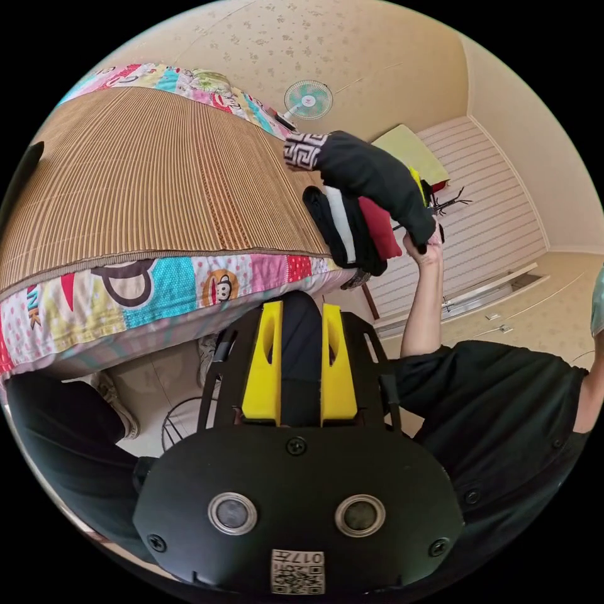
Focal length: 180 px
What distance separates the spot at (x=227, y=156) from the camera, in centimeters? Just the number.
38.5

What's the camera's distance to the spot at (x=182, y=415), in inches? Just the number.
25.1

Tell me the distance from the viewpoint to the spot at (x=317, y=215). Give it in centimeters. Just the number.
63.3

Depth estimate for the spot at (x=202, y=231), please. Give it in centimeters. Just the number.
27.1

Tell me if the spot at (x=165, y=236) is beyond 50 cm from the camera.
No

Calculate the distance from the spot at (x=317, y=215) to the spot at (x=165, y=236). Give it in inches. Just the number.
21.9

